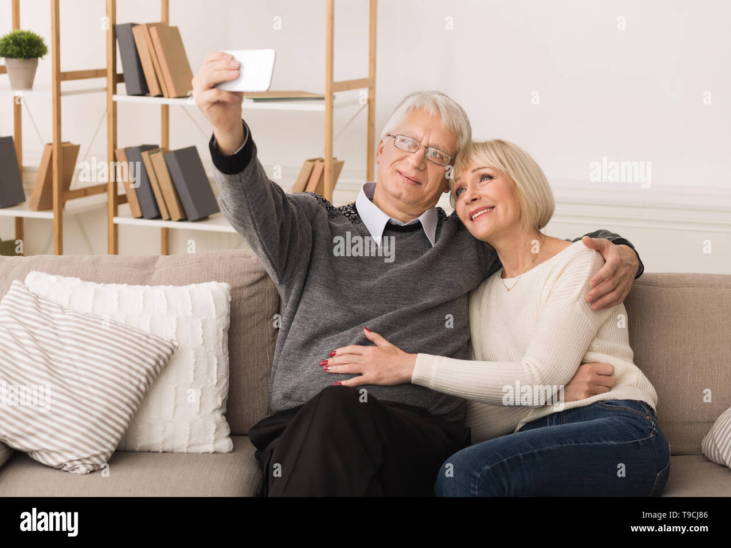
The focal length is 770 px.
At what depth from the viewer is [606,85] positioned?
2.73 metres

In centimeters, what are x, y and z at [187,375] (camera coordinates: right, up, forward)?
(-37, -21, 161)

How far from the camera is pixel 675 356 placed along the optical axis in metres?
1.73

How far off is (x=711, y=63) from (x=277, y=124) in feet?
5.26

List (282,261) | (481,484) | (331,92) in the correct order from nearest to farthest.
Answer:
(481,484) → (282,261) → (331,92)

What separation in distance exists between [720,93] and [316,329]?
1836 millimetres

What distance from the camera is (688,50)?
8.68 feet

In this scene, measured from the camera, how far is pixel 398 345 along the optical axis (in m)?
1.62

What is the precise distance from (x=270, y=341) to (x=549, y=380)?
64 cm

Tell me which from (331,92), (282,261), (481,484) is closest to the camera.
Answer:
(481,484)

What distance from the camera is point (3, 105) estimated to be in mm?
3345

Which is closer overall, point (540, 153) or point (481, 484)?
point (481, 484)

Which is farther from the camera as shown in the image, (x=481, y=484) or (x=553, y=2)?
(x=553, y=2)

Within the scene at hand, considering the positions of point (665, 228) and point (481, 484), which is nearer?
point (481, 484)

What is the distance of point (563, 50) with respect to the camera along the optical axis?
9.01ft

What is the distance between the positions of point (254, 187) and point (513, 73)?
1657 mm

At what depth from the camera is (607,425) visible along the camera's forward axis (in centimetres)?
145

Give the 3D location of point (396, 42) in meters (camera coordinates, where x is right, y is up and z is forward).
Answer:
(0.12, 0.87, 2.89)

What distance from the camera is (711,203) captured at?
2688 millimetres

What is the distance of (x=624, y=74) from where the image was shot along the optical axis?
271 cm

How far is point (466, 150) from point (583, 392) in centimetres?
59

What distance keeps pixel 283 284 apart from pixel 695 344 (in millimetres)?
937

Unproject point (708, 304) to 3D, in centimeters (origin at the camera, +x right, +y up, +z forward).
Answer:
(78, -7, 176)
